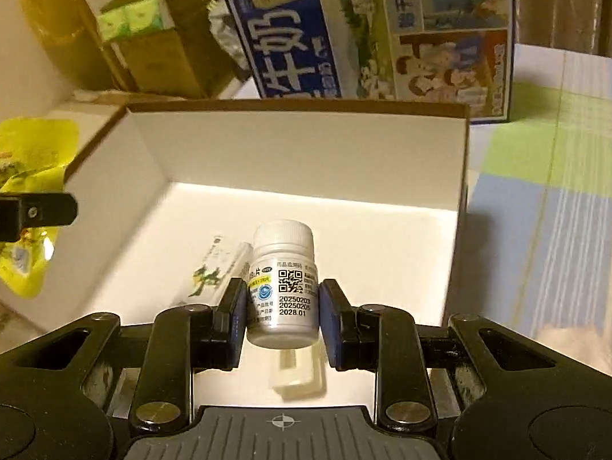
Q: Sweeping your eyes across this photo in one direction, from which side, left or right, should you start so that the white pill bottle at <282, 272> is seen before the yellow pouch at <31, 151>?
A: right
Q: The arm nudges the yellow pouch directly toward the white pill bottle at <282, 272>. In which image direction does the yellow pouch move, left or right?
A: right
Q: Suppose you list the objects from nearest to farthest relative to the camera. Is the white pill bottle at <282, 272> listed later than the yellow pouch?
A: no
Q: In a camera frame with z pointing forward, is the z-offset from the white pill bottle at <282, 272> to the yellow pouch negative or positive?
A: positive
